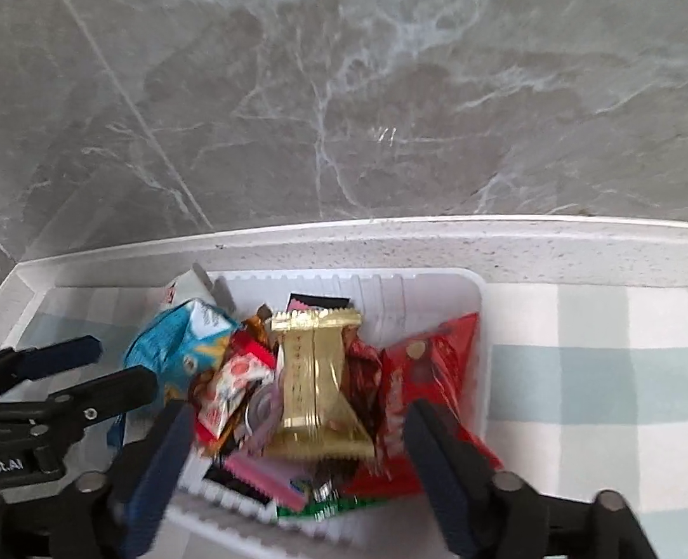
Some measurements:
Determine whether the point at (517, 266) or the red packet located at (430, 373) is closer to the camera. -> the red packet located at (430, 373)
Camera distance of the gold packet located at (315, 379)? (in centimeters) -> 18.6 cm
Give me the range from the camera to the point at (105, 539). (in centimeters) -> 5.3 cm
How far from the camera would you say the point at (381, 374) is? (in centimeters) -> 19.6 cm
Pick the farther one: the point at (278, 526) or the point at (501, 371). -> the point at (501, 371)
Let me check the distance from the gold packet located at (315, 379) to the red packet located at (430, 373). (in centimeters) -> 5.5 cm
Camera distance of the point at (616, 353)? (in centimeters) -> 19.5 cm
